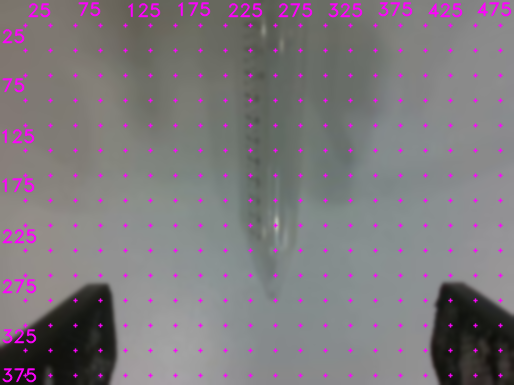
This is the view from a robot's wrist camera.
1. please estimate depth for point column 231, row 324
around 0.180 m
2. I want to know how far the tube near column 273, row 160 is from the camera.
around 0.158 m
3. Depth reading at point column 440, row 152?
around 0.159 m
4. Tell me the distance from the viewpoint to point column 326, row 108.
around 0.153 m
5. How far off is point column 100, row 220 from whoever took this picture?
around 0.164 m
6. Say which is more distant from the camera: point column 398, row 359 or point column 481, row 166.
point column 398, row 359
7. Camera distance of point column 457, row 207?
around 0.166 m
